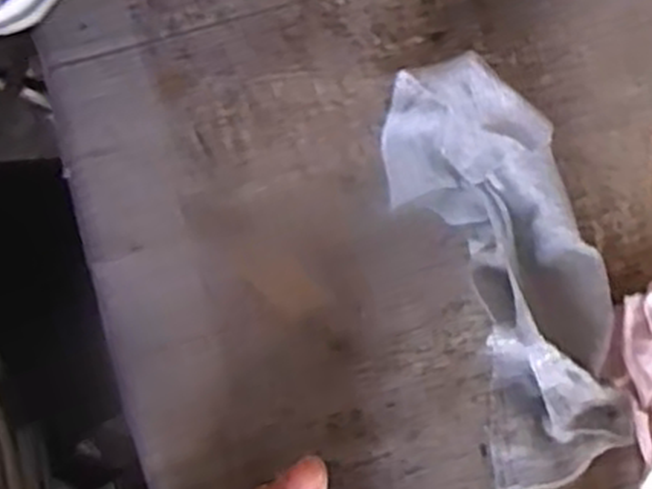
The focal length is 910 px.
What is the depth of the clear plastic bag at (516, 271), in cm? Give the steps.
Edge pixels: (419, 67), (575, 481)
Physical span ≈ 16.3 cm
Span in the image = sqrt((575 - 419)^2 + (481 - 67)^2) = 442 px
Distance from the camera = focal length * physical span / span in the image = 910 * 16.3 / 442 = 33.6 cm
